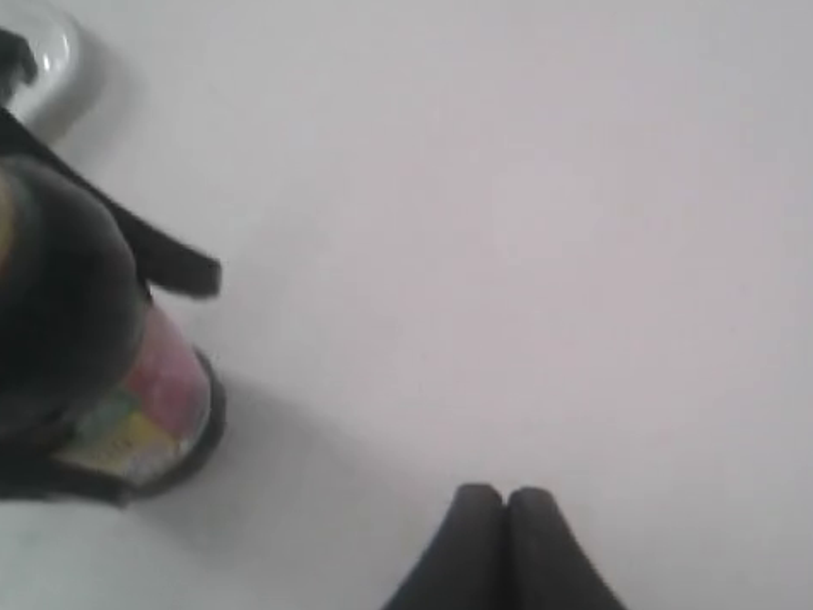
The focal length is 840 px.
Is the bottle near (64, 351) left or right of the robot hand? left
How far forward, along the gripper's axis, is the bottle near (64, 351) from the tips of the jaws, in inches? 2.4 in
